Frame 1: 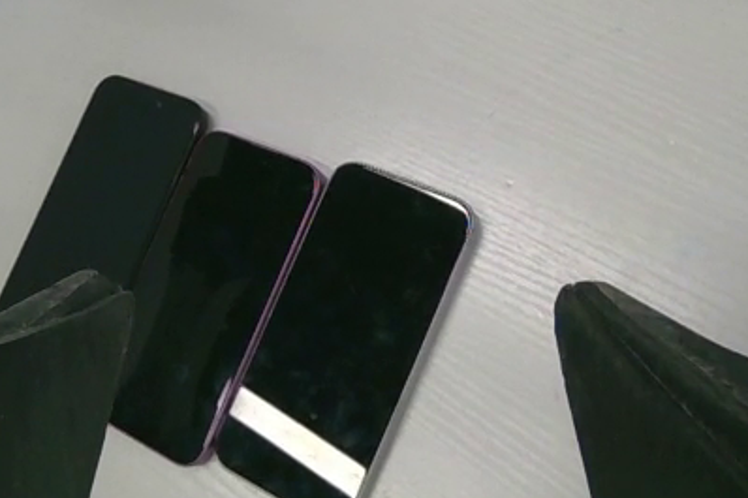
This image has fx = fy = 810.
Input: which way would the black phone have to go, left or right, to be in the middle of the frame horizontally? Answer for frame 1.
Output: Right.
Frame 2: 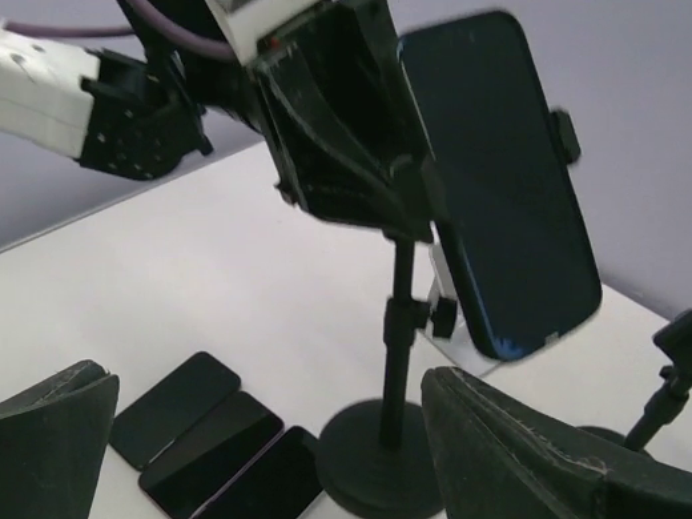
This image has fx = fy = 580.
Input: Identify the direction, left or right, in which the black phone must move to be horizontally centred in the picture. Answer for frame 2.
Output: Left.
